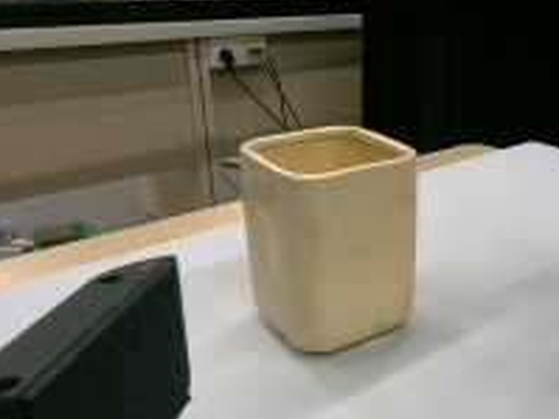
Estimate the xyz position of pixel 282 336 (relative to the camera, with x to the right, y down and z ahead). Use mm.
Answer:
(3, 76, 368)

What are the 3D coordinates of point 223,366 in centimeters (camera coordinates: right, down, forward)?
(-3.0, 8.7, 34.5)

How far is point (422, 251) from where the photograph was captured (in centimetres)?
46.3

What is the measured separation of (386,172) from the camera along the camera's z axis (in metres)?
0.314

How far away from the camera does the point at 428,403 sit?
0.979 feet

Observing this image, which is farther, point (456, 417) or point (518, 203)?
point (518, 203)

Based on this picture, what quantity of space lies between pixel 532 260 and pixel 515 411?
0.590ft

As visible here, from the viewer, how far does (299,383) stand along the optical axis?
0.324 meters

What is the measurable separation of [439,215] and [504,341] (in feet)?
0.663

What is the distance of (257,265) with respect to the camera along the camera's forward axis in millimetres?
364

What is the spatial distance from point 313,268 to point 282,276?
23mm

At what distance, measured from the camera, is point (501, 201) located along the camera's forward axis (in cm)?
55.1

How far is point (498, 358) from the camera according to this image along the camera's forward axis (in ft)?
1.073

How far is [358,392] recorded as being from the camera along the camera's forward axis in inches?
12.29

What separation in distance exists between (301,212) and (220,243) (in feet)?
0.672

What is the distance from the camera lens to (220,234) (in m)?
0.519

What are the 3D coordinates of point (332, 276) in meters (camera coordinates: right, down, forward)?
(0.028, 0.035, 0.320)

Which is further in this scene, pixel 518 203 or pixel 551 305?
pixel 518 203

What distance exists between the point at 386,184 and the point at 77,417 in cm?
26.0

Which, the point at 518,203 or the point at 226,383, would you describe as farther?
the point at 518,203

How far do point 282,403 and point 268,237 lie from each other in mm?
87
